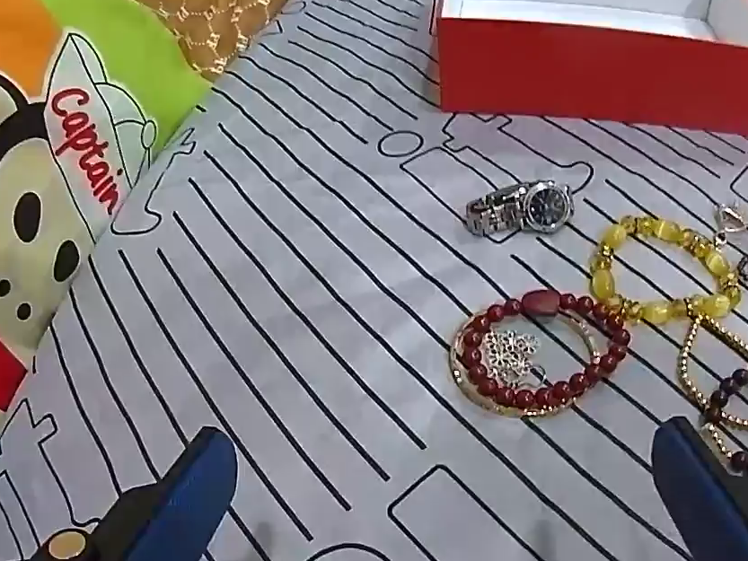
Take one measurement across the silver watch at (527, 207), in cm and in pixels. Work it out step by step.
Real span ≈ 5.3 cm
Opposite edges: (465, 210), (572, 205)
Apparent span = sqrt((572 - 465)^2 + (210 - 205)^2) = 107 px
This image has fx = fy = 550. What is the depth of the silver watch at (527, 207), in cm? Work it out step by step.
Distance from the camera = focal length * real span / apparent span = 550 * 5.3 / 107 = 27.2 cm
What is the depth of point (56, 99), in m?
0.243
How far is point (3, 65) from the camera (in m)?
0.206
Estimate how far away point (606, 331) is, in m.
0.235
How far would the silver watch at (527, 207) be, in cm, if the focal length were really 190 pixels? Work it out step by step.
Distance from the camera = focal length * real span / apparent span = 190 * 5.3 / 107 = 9.4 cm
